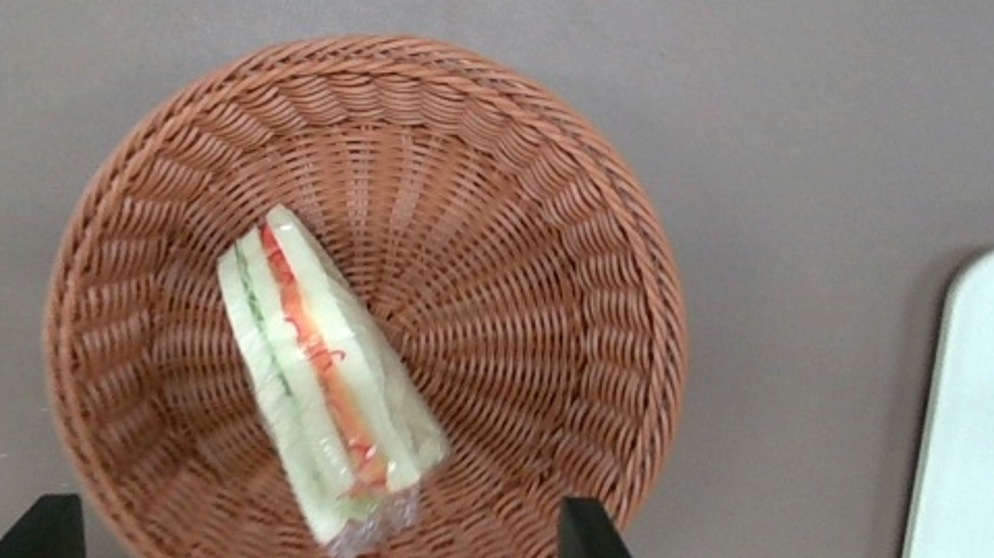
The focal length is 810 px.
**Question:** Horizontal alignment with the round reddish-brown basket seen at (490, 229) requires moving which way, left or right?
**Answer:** Right.

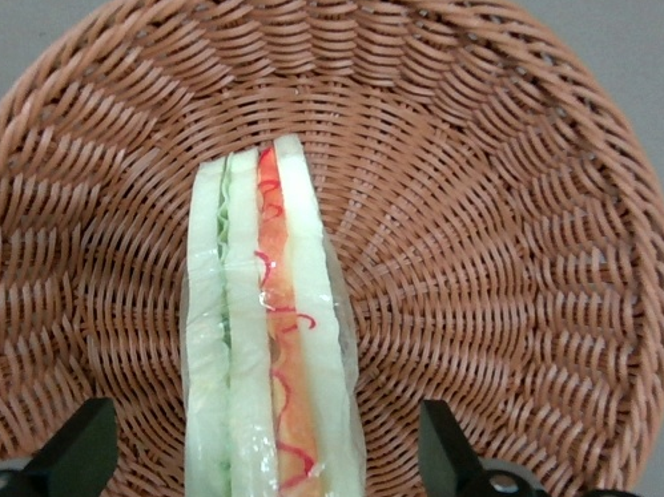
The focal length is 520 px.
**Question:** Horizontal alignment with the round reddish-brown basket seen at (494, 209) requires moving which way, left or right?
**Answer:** Right.

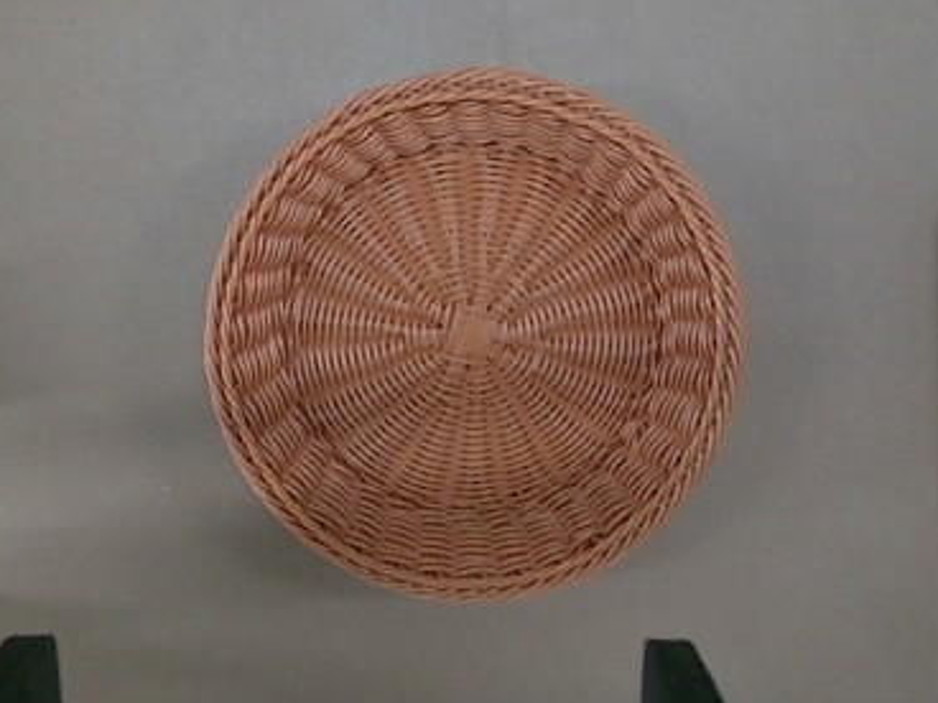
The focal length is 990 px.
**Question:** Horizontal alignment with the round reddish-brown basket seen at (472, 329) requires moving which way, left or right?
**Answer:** Right.

